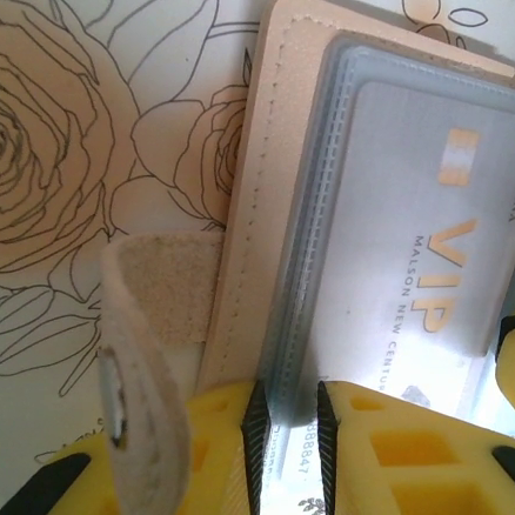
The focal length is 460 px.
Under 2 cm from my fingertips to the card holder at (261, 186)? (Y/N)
N
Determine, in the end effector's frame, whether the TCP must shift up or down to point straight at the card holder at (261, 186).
up
